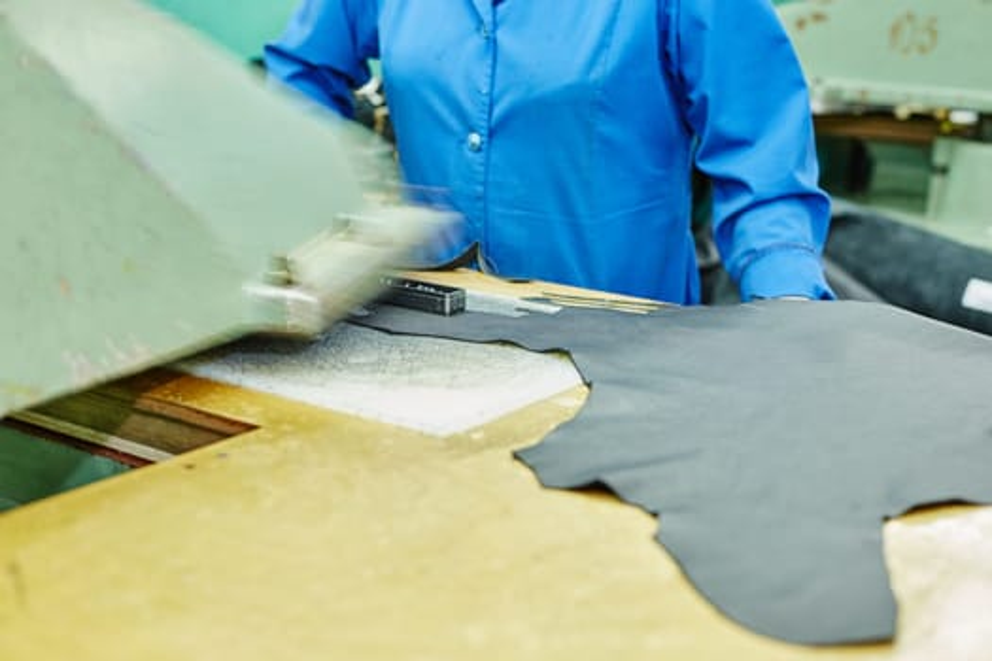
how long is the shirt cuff 0.11 meters
